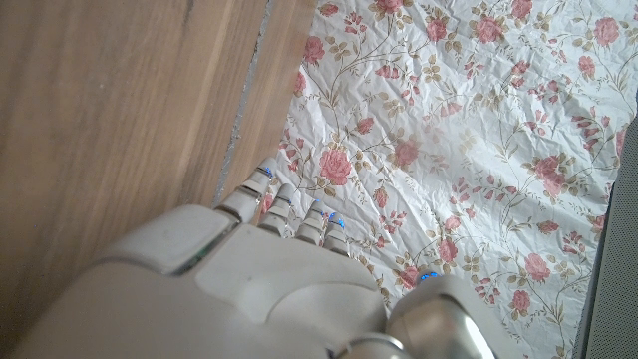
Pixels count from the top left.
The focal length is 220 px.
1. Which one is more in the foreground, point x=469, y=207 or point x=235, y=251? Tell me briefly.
Point x=235, y=251.
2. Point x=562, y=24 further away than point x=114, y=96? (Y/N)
Y.
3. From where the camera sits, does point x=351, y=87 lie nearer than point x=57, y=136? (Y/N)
N.
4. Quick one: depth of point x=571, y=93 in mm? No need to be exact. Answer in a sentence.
I'd estimate 528 mm.
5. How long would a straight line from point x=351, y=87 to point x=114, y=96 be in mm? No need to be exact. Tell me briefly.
493 mm
